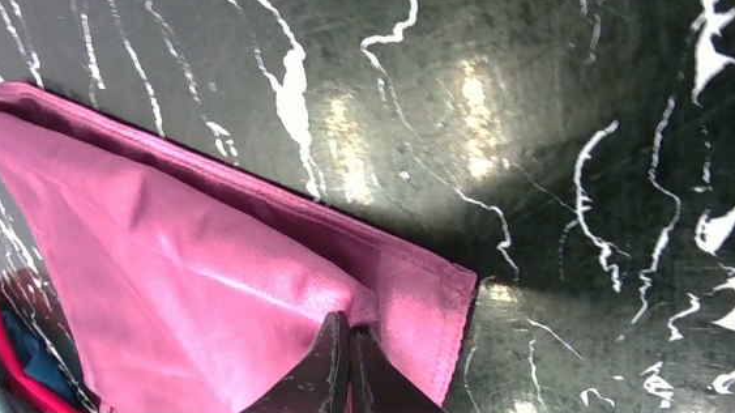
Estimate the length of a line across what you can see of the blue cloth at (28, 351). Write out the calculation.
True size ≈ 9.0 cm
Edges: (1, 315), (65, 401)
Size in the image = √((65 − 1)² + (401 − 315)²) = 107 px
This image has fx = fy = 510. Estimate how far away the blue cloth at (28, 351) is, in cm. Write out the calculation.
Distance = focal length × true size / size in the image = 510 × 9.0 / 107 = 42.9 cm
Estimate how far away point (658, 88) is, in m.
0.098
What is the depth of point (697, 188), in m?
0.102
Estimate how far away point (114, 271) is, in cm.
26.8
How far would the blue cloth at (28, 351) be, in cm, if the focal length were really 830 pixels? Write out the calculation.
Distance = focal length × true size / size in the image = 830 × 9.0 / 107 = 69.8 cm
